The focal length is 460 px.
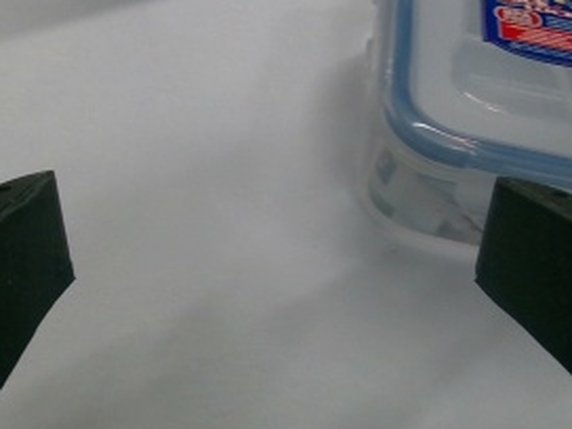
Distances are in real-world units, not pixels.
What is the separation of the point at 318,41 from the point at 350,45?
0.046ft

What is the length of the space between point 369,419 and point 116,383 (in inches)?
2.68

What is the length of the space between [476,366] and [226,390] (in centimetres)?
7.2

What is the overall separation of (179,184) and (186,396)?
0.069 meters

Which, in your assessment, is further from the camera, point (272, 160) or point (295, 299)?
point (272, 160)

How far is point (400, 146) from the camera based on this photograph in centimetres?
12.8

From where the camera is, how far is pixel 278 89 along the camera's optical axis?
0.185 meters

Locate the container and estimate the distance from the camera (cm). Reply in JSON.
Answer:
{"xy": [533, 68], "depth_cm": 14.5}

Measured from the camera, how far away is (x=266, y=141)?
170 millimetres

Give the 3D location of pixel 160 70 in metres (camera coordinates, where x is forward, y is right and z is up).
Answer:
(0.184, -0.052, 0.060)

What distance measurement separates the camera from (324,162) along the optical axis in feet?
0.551

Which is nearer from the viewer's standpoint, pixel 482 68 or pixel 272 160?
pixel 482 68

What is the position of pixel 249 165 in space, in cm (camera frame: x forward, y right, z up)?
(16.3, -1.4, 1.8)

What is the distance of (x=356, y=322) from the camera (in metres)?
0.138

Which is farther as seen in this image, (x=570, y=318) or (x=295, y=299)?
(x=295, y=299)

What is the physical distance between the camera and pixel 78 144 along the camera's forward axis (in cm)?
15.9

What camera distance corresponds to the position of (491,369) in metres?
0.137

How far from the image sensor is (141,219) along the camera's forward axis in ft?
0.480
